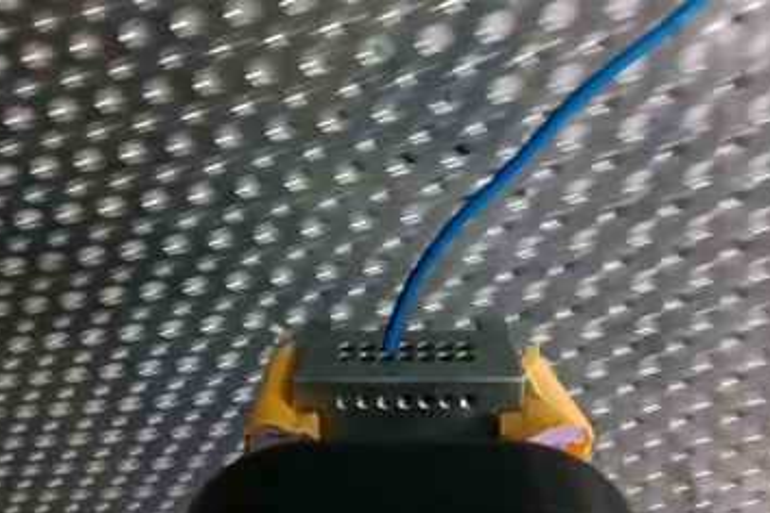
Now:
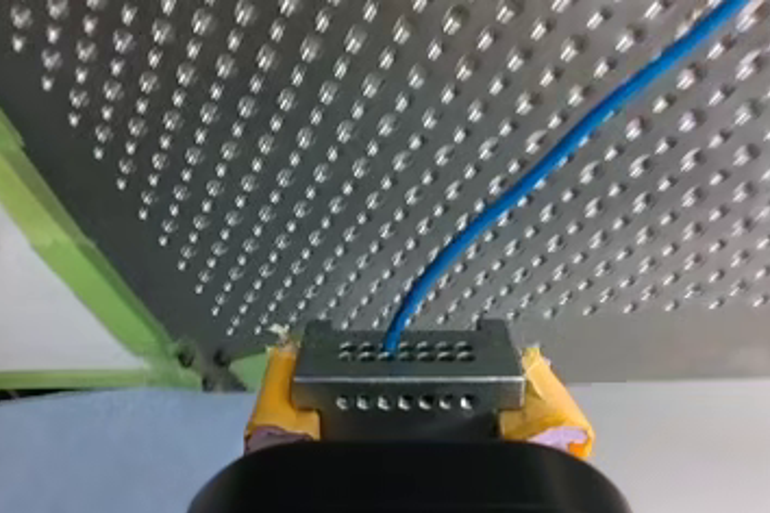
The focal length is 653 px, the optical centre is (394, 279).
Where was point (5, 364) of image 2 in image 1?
out of view
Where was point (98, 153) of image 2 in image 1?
out of view
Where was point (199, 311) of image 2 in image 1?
out of view
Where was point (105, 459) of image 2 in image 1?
out of view
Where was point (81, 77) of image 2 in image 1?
out of view
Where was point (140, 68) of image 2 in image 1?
out of view
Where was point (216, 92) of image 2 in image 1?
out of view
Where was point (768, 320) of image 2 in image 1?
out of view
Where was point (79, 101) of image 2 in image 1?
out of view
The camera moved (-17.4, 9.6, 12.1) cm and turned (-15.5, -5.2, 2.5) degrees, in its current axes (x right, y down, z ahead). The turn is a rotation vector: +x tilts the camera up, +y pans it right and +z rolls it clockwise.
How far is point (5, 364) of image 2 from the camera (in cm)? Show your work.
Match in image 1: out of view, so can't triangulate
Depth ≈ 52.8 cm
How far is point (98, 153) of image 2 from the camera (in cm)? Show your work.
Match in image 1: out of view, so can't triangulate
Depth ≈ 33.5 cm
